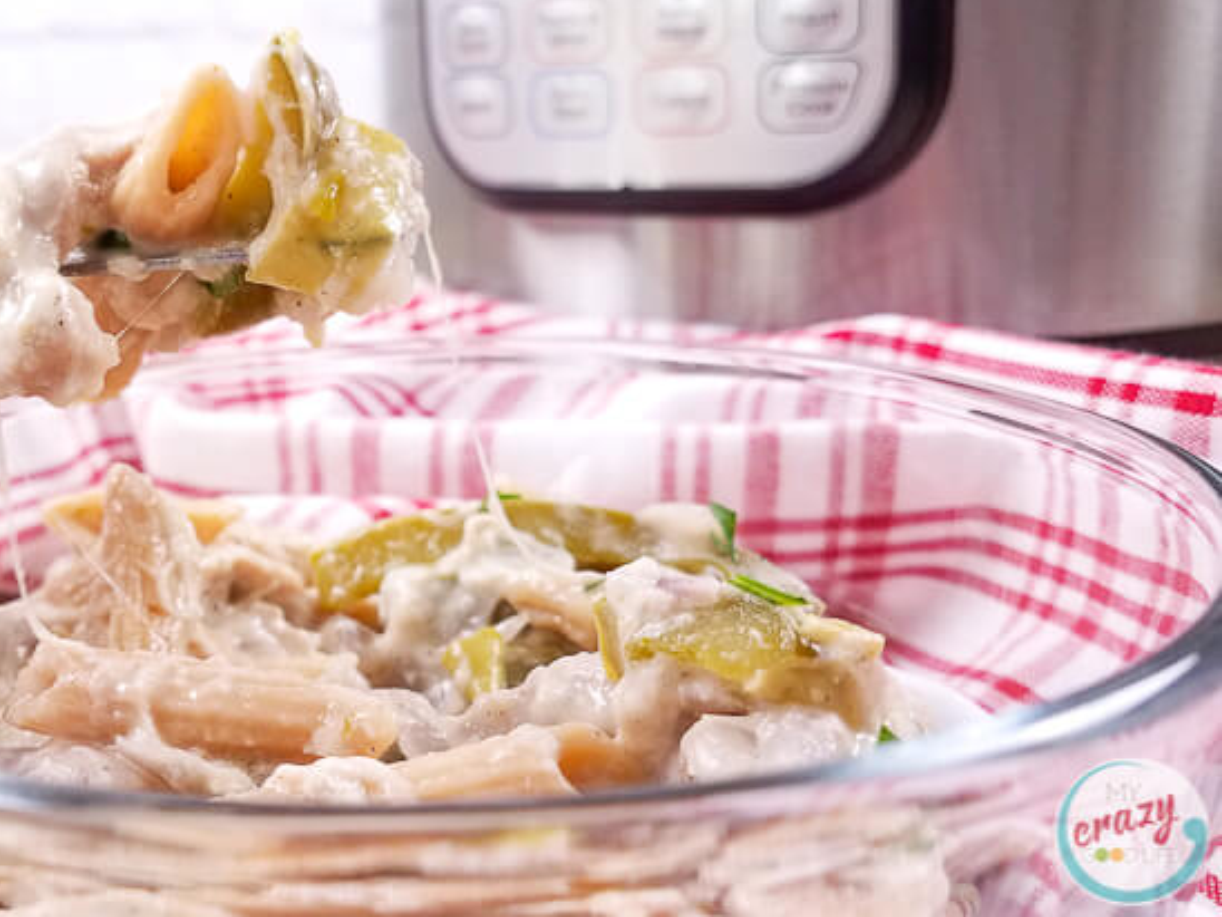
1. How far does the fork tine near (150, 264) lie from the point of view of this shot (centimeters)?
The fork tine near (150, 264) sits about 28.7 cm away.
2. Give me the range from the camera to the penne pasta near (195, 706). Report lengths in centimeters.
The camera is 27.3 cm from the penne pasta near (195, 706).
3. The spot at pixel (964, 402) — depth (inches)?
Depth: 12.4 in.
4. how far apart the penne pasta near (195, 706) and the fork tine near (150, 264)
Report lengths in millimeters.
It comes to 51 mm.
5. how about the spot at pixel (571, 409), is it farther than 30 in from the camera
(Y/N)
N
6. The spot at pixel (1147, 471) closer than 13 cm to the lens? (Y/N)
N
